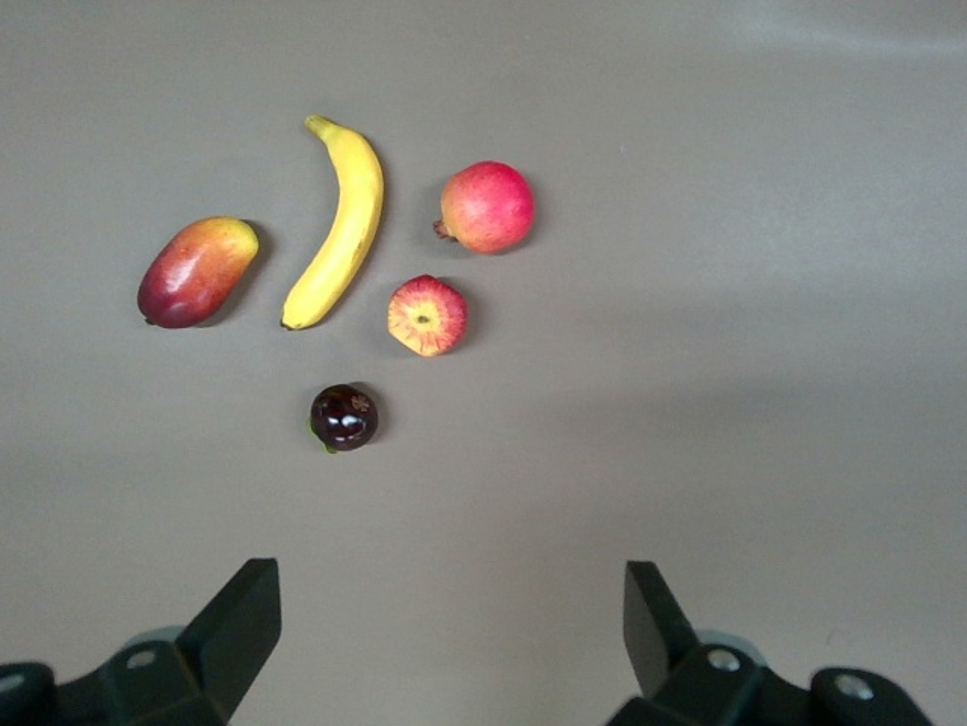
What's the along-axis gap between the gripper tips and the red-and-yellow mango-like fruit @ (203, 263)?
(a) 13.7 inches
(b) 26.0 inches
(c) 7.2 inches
(a)
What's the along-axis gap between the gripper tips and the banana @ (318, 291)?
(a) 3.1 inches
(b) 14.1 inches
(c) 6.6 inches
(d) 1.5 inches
(b)
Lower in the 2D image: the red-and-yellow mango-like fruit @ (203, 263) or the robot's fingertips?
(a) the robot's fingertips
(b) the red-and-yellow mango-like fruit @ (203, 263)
(a)
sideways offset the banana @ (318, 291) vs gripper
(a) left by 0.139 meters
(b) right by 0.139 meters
(a)
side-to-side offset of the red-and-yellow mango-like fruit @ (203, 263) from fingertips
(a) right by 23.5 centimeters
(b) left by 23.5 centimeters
(b)
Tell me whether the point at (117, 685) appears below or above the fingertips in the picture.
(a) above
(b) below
(b)
